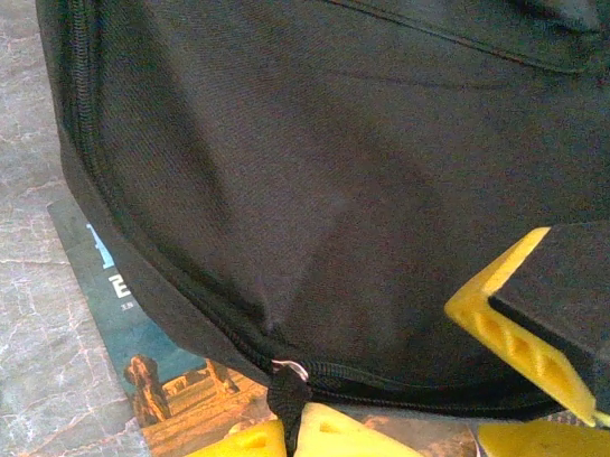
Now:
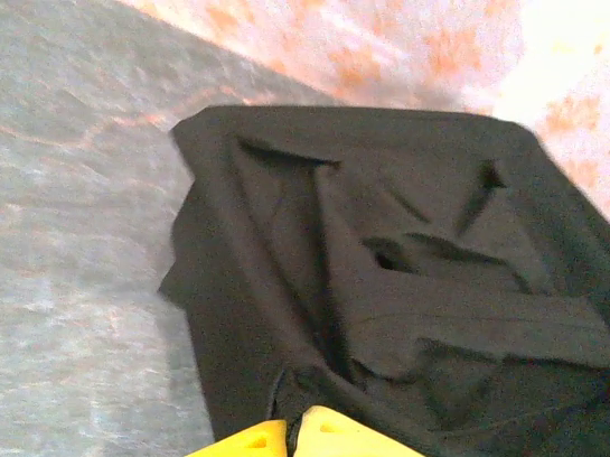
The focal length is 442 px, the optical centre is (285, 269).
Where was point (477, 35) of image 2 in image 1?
out of view
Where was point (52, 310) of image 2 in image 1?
out of view
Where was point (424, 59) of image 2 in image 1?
out of view
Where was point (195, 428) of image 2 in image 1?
out of view
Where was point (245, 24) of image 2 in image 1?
out of view
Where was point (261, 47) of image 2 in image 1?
out of view
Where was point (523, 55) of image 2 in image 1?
out of view
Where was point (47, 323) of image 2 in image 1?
out of view
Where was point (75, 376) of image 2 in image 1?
out of view
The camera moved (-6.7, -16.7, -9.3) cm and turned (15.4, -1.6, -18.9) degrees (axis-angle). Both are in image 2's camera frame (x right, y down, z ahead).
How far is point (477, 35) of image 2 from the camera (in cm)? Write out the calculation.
In image 1: out of view, so can't triangulate
Depth by eye: about 38.6 cm
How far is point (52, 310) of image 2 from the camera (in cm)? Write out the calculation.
In image 1: out of view, so can't triangulate
Depth by eye: about 33.2 cm
